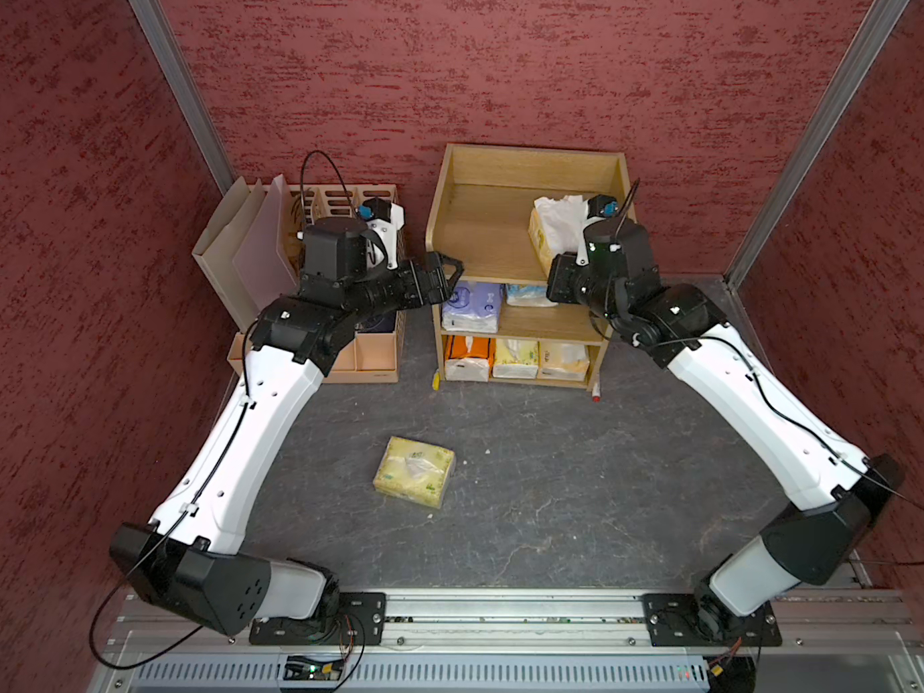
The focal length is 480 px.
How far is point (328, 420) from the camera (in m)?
0.976
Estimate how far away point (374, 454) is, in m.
0.934
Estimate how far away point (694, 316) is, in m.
0.503
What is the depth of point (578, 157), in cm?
87.8
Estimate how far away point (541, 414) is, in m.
0.995
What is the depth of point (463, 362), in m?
0.969
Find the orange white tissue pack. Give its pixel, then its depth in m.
(471, 359), 0.969 m
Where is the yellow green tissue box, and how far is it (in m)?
(404, 465), 0.856 m
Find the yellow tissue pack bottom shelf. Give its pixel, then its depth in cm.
(515, 359), 98.0 cm
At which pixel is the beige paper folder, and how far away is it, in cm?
(236, 220), 89.3 cm
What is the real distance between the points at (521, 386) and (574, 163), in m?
0.460
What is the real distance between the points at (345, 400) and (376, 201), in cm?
52.2
